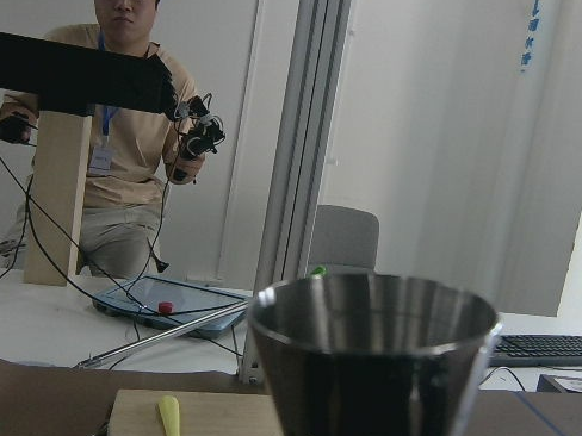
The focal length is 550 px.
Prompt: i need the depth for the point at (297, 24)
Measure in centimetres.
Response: 67.8 cm

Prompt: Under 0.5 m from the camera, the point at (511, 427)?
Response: No

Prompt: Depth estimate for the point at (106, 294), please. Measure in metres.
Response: 1.212 m

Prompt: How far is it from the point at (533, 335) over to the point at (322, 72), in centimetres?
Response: 106.2 cm

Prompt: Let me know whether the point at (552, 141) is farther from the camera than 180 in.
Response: No

